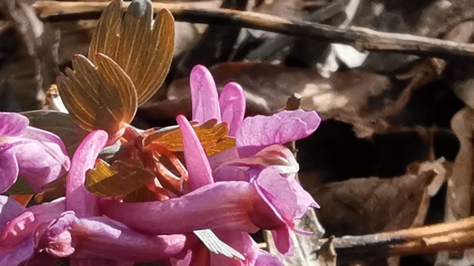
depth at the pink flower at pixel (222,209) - 10.5 cm
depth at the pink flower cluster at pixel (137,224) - 10.6 cm
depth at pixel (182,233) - 10.6 cm
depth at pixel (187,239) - 10.8 cm
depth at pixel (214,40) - 18.6 cm
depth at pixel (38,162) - 10.8 cm
